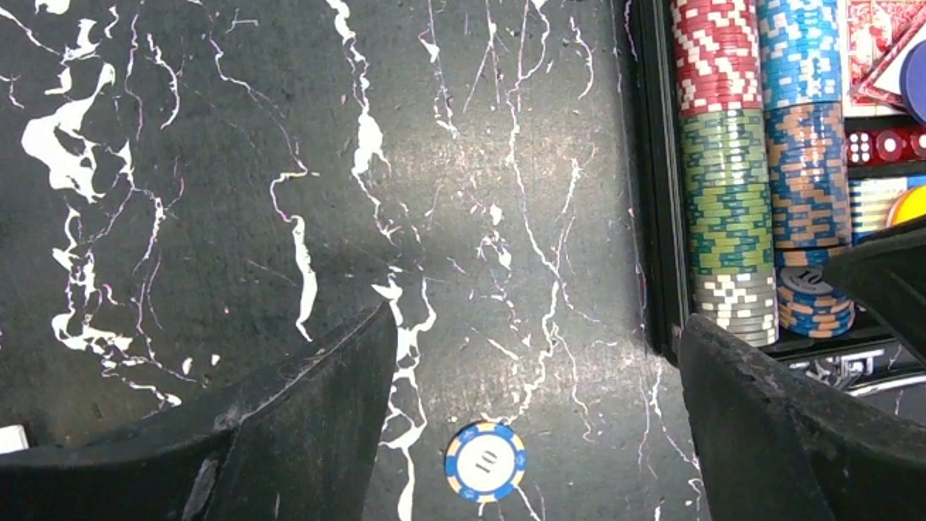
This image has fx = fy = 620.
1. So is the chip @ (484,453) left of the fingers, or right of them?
left
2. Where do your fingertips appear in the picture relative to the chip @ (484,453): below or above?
above
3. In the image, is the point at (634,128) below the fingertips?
no
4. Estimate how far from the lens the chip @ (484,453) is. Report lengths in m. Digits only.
0.300
